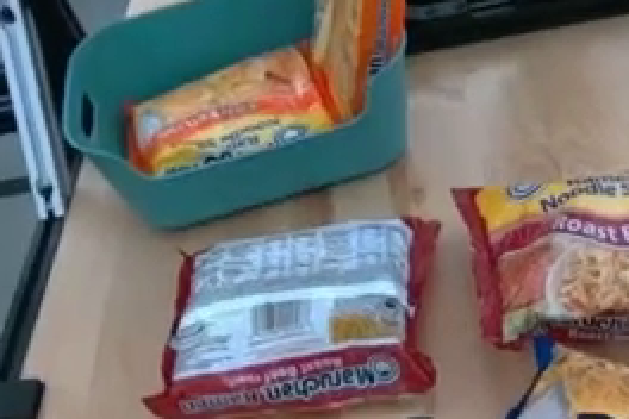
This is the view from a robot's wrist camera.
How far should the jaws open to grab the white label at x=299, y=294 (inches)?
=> 4.5 in.
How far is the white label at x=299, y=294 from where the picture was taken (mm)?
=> 382 mm.
